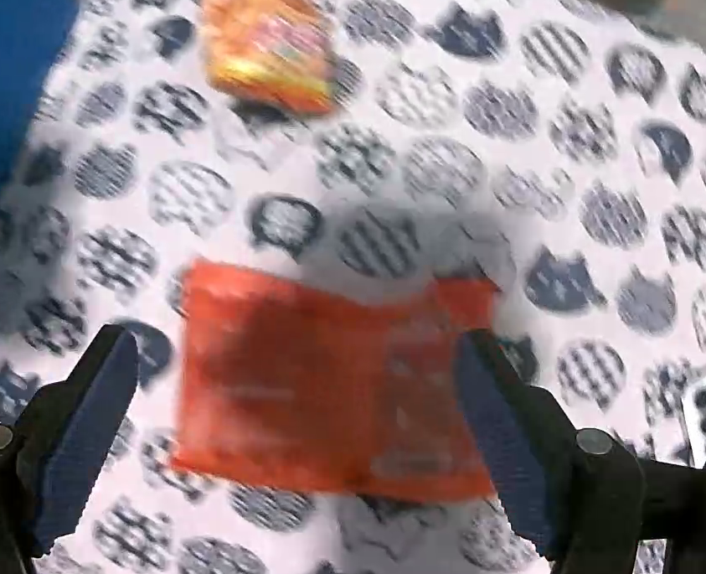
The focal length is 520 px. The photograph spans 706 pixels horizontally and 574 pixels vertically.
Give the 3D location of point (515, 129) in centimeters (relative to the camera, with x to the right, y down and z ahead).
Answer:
(9.1, -8.3, 26.6)

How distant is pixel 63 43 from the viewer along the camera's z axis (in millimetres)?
285

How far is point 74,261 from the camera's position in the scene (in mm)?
243

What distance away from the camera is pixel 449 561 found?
0.223 meters

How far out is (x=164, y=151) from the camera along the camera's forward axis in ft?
0.841

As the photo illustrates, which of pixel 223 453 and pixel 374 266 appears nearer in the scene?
pixel 223 453

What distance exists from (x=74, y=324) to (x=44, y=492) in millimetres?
199

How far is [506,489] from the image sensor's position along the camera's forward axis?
0.086 m

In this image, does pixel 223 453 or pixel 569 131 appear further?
pixel 569 131

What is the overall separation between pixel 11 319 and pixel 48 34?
0.188m

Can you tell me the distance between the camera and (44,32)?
26.3 centimetres

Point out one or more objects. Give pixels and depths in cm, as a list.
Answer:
- yellow-and-orange snack bag [269,43]: 21.4 cm
- worktop [610,165]: 26.1 cm
- red snack packet [329,391]: 21.7 cm

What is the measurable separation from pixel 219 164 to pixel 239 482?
160 mm

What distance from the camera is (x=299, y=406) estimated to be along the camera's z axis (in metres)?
0.217

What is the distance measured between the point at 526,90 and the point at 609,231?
0.299 feet

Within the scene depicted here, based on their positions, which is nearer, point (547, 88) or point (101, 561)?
point (101, 561)

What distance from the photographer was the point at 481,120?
26.7 centimetres

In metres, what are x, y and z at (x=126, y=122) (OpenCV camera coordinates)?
(-0.125, -0.089, 0.255)
